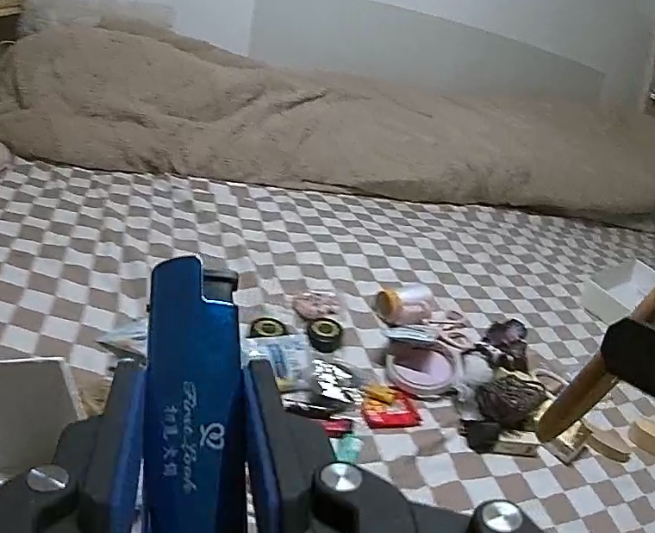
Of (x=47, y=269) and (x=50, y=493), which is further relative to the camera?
(x=47, y=269)

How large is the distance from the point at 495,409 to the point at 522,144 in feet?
2.736

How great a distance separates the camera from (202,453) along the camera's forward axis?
0.104m

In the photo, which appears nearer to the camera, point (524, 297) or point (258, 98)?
point (524, 297)

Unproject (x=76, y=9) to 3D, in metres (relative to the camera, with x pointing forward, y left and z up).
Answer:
(0.995, 0.539, 0.586)

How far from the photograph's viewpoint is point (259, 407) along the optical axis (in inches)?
4.02

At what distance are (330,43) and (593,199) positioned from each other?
2.588ft

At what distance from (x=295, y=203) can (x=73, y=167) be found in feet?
1.433

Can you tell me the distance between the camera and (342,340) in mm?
660

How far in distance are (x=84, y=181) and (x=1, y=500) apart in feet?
3.064

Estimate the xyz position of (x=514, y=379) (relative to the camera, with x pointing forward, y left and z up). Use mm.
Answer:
(601, -230, -132)

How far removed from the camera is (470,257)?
977 millimetres

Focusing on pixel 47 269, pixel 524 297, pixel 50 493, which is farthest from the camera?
pixel 524 297

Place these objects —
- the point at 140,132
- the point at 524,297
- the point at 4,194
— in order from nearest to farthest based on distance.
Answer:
1. the point at 4,194
2. the point at 524,297
3. the point at 140,132

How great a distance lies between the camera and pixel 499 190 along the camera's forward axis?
3.913 ft

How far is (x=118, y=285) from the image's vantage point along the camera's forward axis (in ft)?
2.116

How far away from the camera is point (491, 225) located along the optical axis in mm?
1145

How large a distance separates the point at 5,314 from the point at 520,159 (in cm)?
110.2

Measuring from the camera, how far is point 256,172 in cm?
106.1

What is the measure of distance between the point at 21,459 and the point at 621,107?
1.886 metres

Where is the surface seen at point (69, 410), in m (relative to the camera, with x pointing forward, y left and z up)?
(0.313, 0.167, -0.099)

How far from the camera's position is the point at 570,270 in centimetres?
101.9

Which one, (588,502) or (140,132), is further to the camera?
(140,132)
